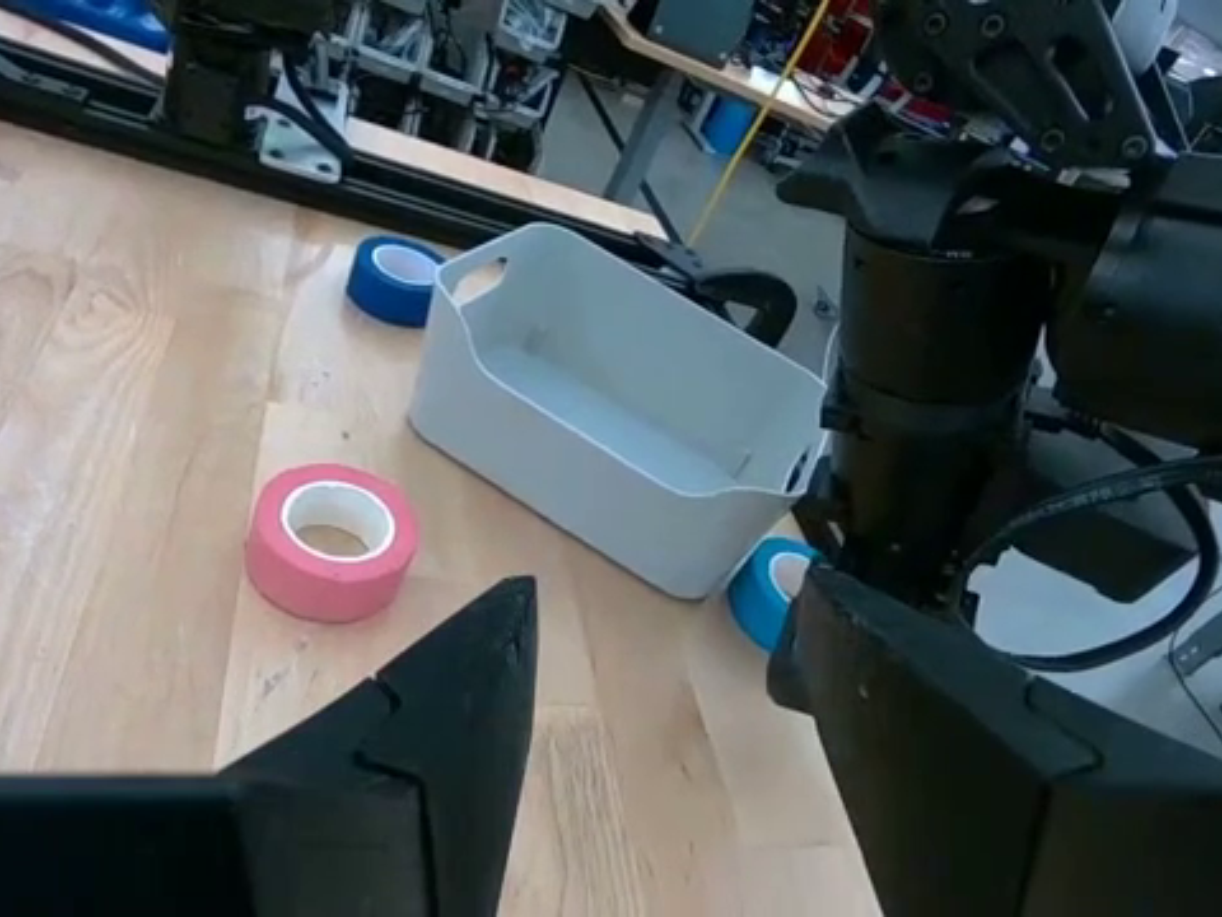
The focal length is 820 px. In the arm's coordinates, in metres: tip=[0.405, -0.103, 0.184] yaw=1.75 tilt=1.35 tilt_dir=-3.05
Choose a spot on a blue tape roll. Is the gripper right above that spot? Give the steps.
Blue tape roll: at (388, 289)
Spot straight below the gripper: below the picture
Offset right in the picture ≈ -0.079 m
Offset up in the picture ≈ 0.361 m
Picture right, in the arm's axes = (cos(yaw), sin(yaw)) = (cos(1.75), sin(1.75)) = (-0.178, 0.984)
Picture up, in the arm's axes = (-sin(yaw), cos(yaw)) = (-0.984, -0.178)
Move = offset right × picture right + offset up × picture up = -0.079 × (-0.178, 0.984) + 0.361 × (-0.984, -0.178) = (-0.341, -0.142) m
New position = tip + move = (0.405, -0.103) + (-0.341, -0.142) = (0.064, -0.245) m
Length of the move = √((-0.341)² + (-0.142)²) = 0.369 m
Lined up (within 0.02 m)? 0.369 ≥ 0.02, so no
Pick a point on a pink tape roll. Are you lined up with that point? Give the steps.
Pink tape roll: at (324, 587)
Spot straight below the gripper: below the picture
Offset right in the picture ≈ -0.052 m
Offset up in the picture ≈ 0.140 m
Picture right, in the arm's axes = (cos(yaw), sin(yaw)) = (cos(1.75), sin(1.75)) = (-0.178, 0.984)
Picture up, in the arm's axes = (-sin(yaw), cos(yaw)) = (-0.984, -0.178)
Move = offset right × picture right + offset up × picture up = -0.052 × (-0.178, 0.984) + 0.140 × (-0.984, -0.178) = (-0.129, -0.076) m
New position = tip + move = (0.405, -0.103) + (-0.129, -0.076) = (0.276, -0.179) m
Length of the move = √((-0.129)² + (-0.076)²) = 0.150 m
Lined up (within 0.02 m)? 0.150 ≥ 0.02, so no
